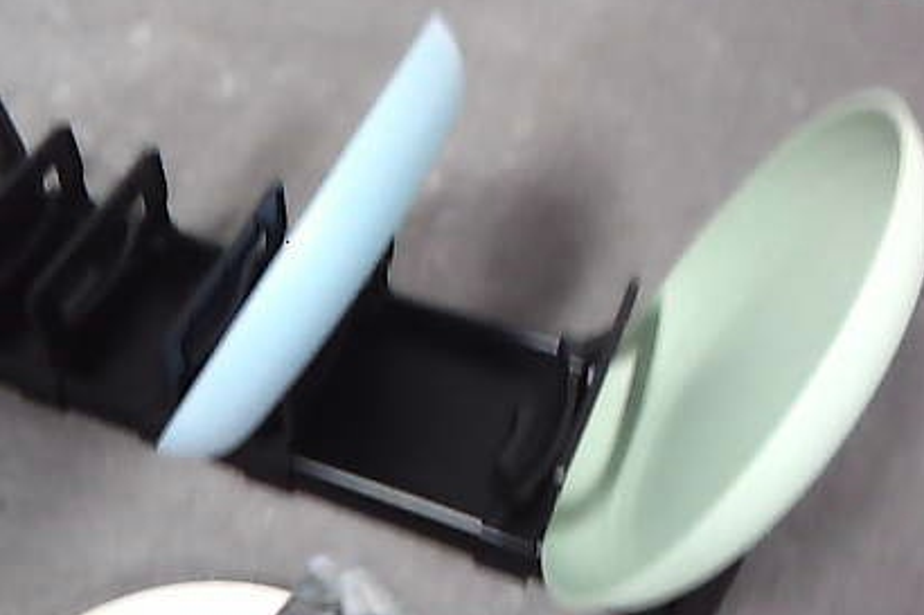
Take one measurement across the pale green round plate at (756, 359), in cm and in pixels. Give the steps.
Actual span ≈ 17.5 cm
Edge pixels: (570, 605), (921, 138)
Span in the image = √((921 − 570)² + (605 − 138)²) = 584 px
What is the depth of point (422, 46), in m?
0.329
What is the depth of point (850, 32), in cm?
60.0
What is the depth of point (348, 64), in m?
0.617
